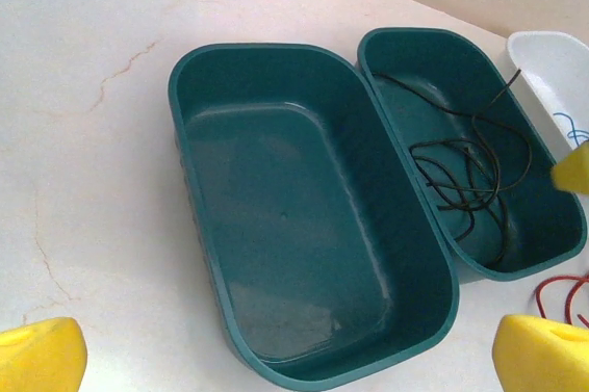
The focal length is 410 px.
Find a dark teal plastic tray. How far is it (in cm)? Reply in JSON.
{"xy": [330, 263], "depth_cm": 32.1}
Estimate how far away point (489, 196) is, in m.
0.409
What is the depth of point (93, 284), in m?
0.262
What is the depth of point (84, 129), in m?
0.308
